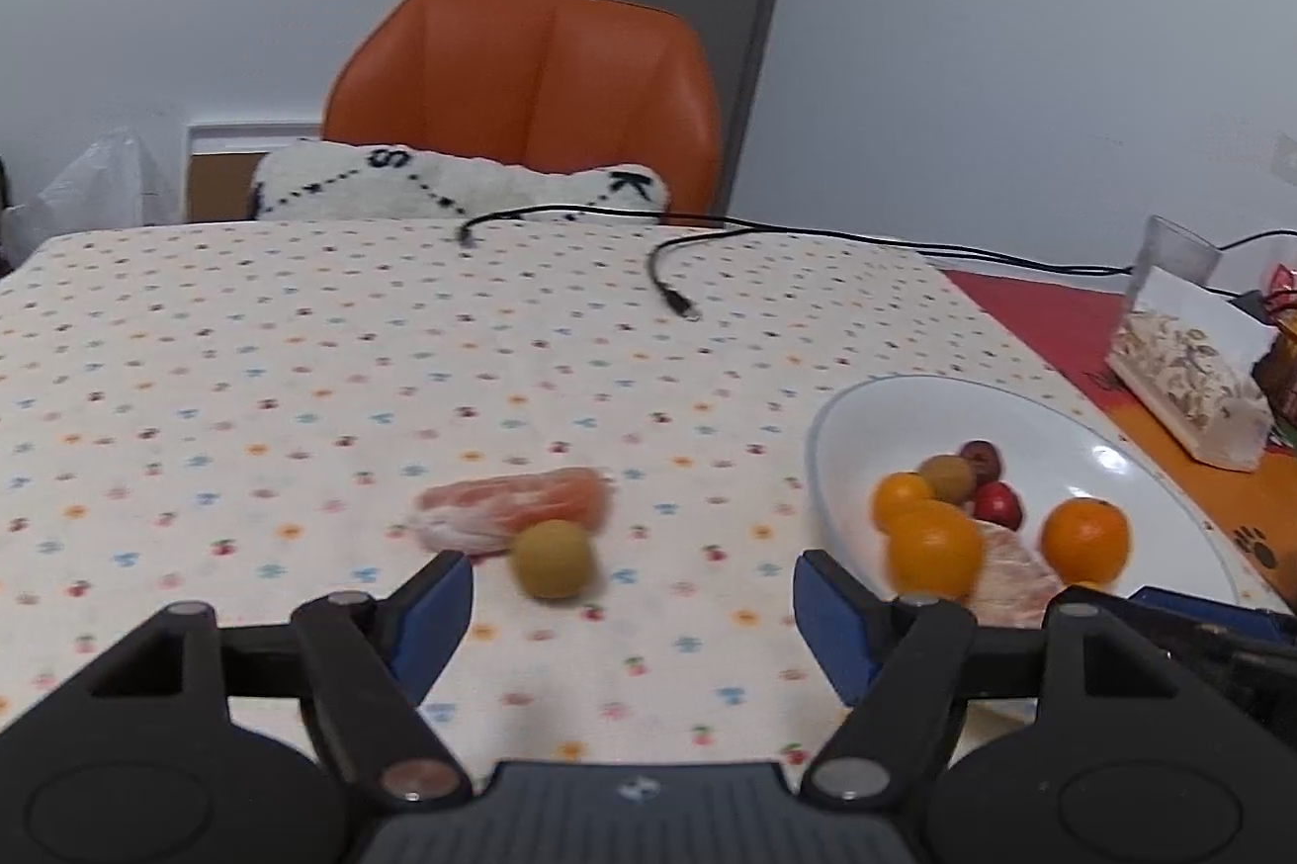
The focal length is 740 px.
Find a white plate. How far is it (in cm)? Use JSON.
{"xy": [1071, 422], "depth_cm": 32.5}
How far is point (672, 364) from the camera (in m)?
0.379
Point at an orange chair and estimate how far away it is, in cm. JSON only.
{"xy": [527, 96], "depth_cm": 85.5}
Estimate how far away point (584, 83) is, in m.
0.838
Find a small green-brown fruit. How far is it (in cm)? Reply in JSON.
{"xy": [554, 558], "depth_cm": 22.4}
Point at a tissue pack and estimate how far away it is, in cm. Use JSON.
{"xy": [1189, 363], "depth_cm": 42.3}
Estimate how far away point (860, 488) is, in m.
0.288
